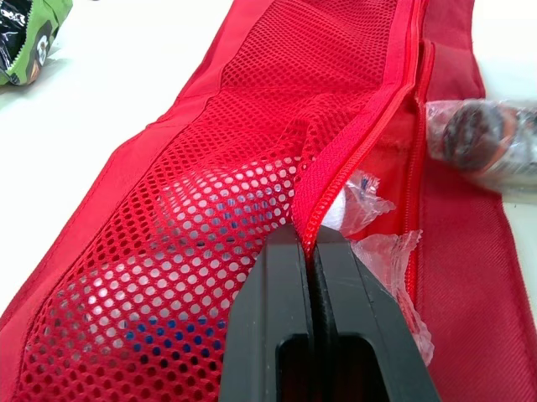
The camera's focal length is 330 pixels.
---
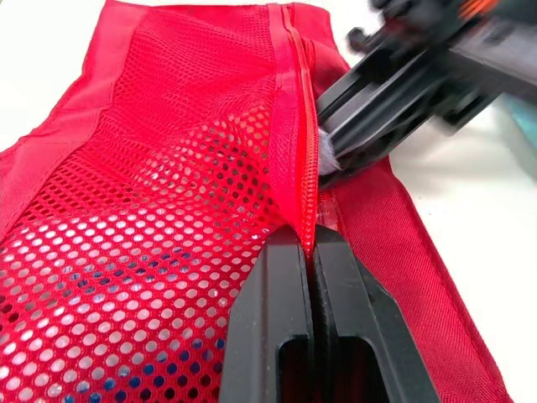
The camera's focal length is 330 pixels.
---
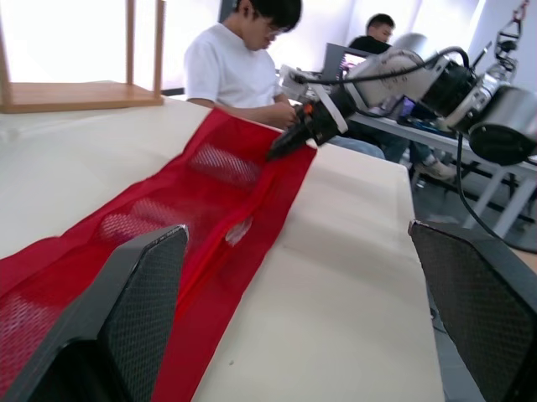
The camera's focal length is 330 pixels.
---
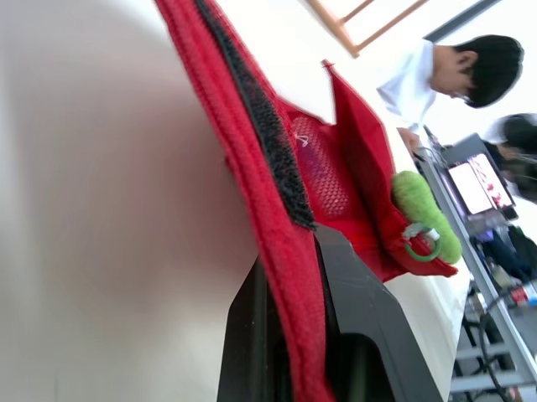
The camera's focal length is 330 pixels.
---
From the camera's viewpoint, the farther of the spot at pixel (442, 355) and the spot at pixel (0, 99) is the spot at pixel (442, 355).
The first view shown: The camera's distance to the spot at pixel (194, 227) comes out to ten centimetres.
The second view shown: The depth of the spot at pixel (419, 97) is eleven centimetres.
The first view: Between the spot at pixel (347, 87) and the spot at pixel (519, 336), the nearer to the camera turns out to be the spot at pixel (519, 336).
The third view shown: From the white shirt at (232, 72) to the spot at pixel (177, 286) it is one hundred two centimetres.
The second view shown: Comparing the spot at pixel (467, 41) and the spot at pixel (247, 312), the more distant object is the spot at pixel (467, 41).
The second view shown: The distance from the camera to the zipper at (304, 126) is eleven centimetres.
